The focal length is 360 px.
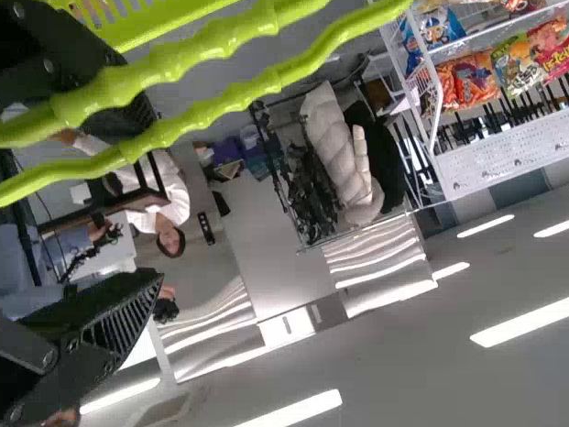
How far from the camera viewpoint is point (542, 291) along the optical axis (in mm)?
3484

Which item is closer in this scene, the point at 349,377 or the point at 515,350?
the point at 515,350

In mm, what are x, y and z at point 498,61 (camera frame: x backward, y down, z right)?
(-1450, -616, 869)

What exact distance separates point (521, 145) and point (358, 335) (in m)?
3.063

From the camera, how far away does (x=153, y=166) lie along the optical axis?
6.757 feet

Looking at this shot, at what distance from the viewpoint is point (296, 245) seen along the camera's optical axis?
496.3 cm

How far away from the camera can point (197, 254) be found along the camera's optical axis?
3.821 m

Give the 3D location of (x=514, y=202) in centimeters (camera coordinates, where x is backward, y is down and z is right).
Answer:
(-834.5, -24.6, 533.4)

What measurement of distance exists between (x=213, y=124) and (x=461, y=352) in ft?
10.015

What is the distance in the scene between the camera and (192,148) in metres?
3.880

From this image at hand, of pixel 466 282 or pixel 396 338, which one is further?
pixel 466 282

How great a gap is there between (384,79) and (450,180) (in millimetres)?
2701

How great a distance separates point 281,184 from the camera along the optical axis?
3.981 metres

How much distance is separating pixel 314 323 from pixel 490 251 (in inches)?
135.04

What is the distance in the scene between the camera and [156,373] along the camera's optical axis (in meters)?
5.060

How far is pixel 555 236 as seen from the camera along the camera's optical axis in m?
5.049

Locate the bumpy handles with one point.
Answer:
[209, 114]

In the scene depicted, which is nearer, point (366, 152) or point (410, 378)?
point (410, 378)
